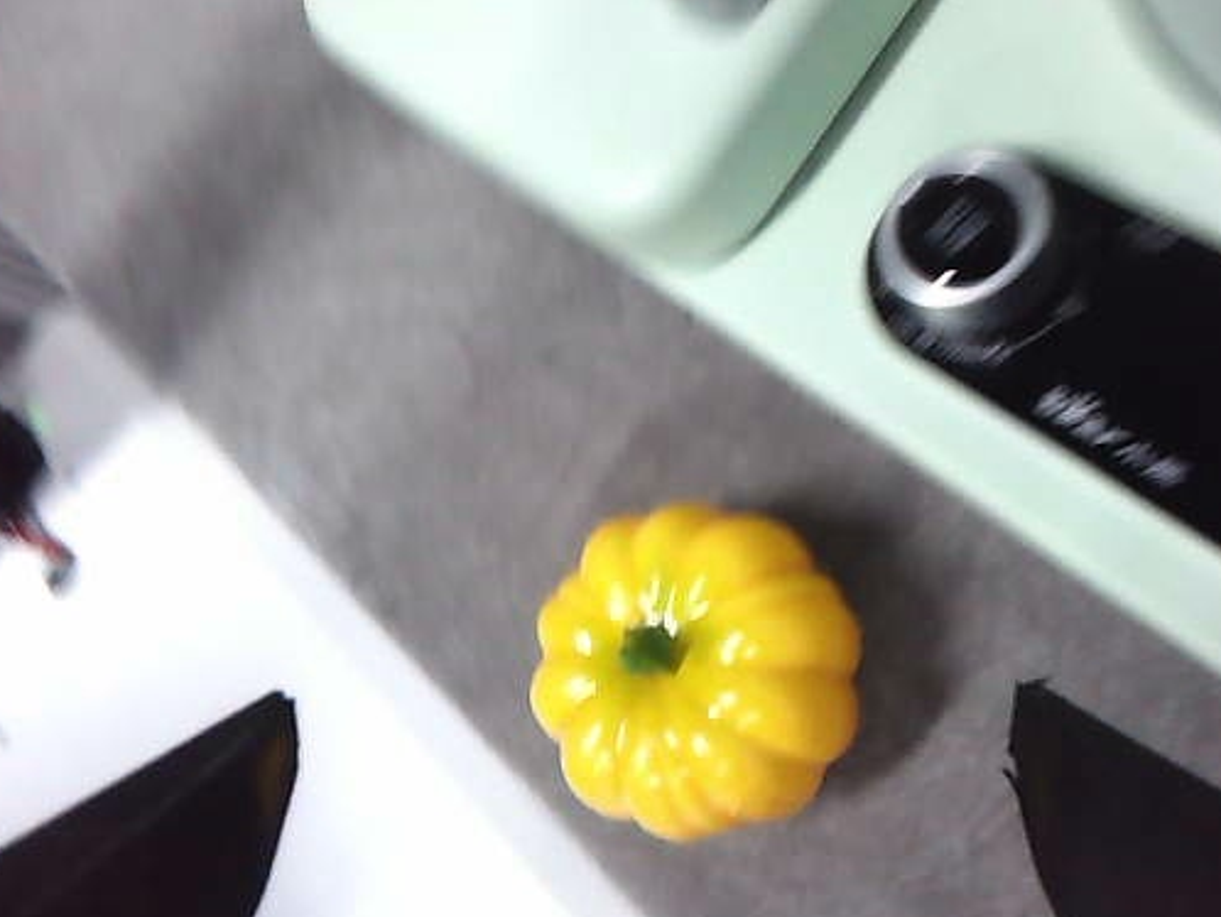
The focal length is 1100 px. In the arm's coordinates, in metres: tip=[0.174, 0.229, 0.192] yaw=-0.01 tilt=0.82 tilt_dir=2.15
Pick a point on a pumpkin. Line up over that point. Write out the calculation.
Pumpkin: pixel (697, 668)
Where the gripper would land: (1014, 763)
Offset right in the picture ≈ -0.057 m
Offset up in the picture ≈ 0.019 m
Picture right, in the arm's axes = (cos(yaw), sin(yaw)) = (cos(-0.01), sin(-0.01)) = (1.000, -0.010)
Picture up, in the arm's axes = (-sin(yaw), cos(yaw)) = (0.010, 1.000)
Move = offset right × picture right + offset up × picture up = -0.057 × (1.000, -0.010) + 0.019 × (0.010, 1.000) = (-0.057, 0.020) m
New position = tip + move = (0.174, 0.229) + (-0.057, 0.020) = (0.117, 0.249) m
Distance to move = √((-0.057)² + 0.020²) = 0.060 m
Lined up to begin with (within 0.02 m)? 0.060 ≥ 0.02, so no
